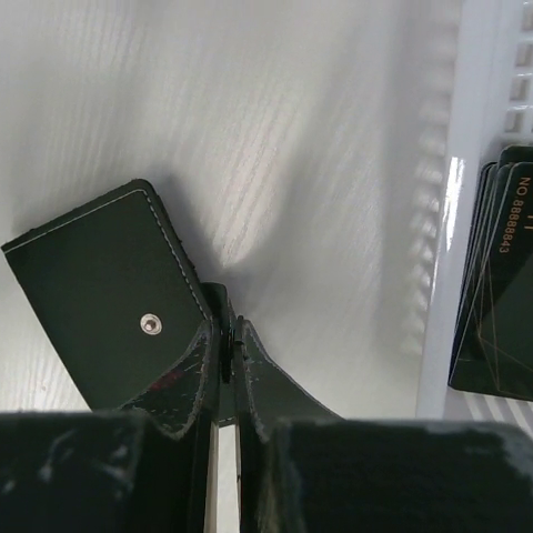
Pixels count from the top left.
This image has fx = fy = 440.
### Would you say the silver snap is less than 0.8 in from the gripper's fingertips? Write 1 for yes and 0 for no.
0

